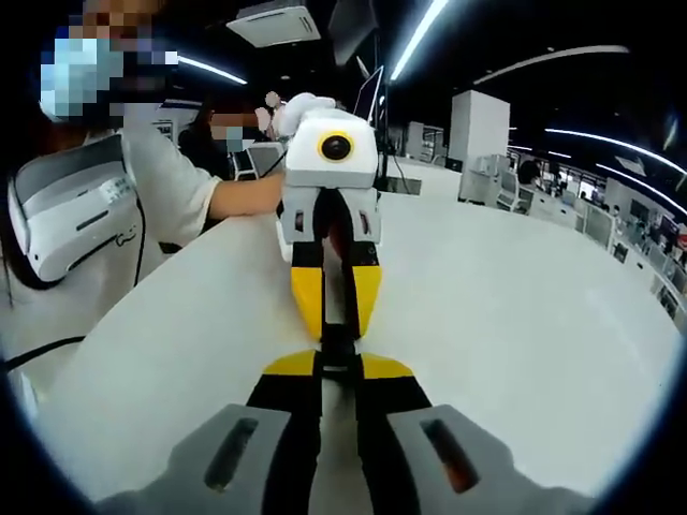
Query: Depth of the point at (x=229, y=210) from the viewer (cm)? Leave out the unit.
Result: 35.8
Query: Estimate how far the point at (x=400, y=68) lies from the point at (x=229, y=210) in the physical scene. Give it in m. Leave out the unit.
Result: 4.722
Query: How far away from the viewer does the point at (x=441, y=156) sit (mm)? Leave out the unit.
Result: 4920
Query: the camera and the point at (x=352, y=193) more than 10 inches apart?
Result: No.
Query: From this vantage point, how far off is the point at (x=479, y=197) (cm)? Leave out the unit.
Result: 384.0
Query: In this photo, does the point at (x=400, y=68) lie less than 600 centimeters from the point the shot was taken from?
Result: Yes.
